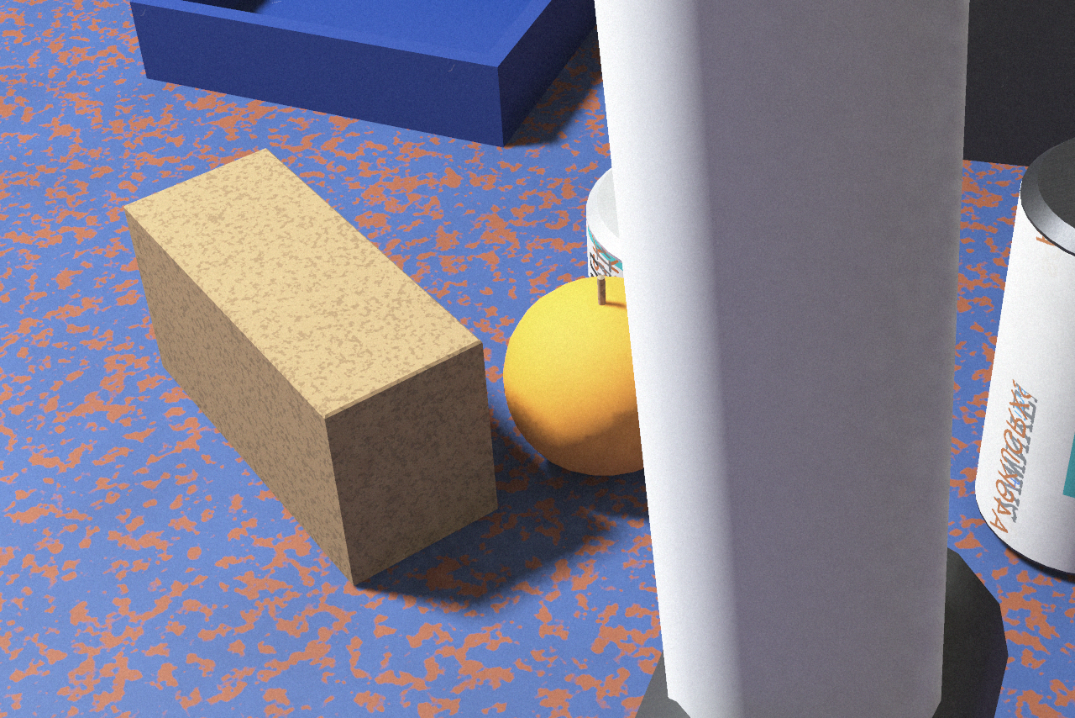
the surface at (275, 118) z-depth: 0.752 m
depth reading for the box near (317, 361): 0.519 m
the box near (317, 361) to the surface at (153, 345) straight line: 0.143 m
nearest to cam (the surface at (353, 105)|the surface at (865, 696)): The surface at (865, 696)
3D distance between the surface at (222, 661) and the surface at (865, 696): 0.254 m
